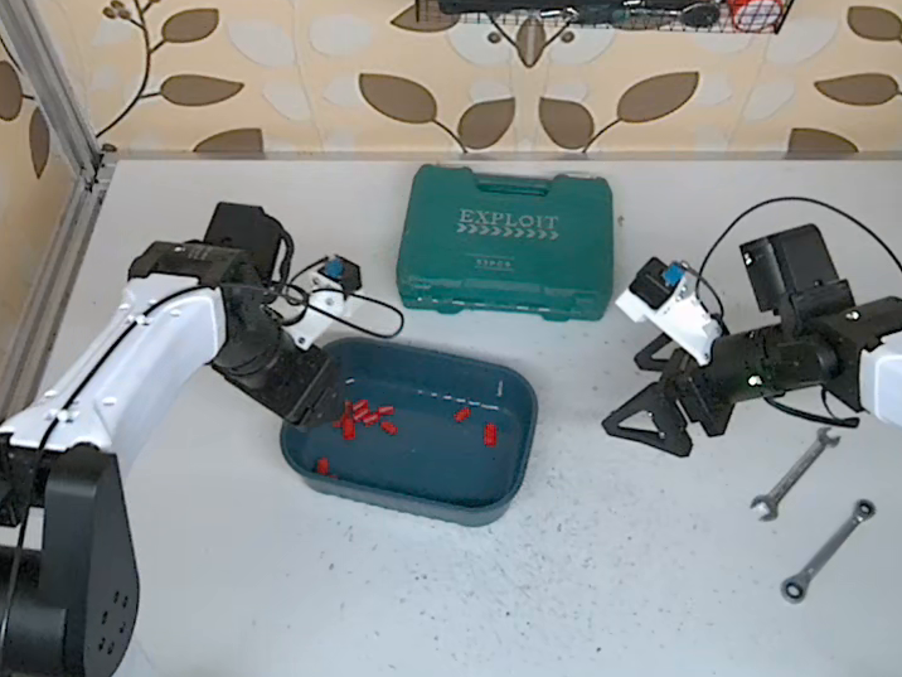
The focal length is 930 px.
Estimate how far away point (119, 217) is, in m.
1.208
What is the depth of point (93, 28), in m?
1.118
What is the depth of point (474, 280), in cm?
104.3
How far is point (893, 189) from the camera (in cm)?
119.5
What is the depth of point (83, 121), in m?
1.229
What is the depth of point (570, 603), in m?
0.870
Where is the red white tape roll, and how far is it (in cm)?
(756, 0), 88.0 cm
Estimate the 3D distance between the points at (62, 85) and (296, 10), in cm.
32.8
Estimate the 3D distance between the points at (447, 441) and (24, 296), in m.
0.572
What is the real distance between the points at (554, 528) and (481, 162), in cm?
52.7
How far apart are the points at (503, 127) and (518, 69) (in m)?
0.105
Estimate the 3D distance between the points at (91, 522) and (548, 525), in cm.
54.6
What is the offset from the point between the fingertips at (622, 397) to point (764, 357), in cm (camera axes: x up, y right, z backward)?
5.0, 9.6, 11.0
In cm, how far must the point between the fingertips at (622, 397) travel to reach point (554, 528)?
15.9
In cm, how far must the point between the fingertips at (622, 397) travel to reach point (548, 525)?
15.9
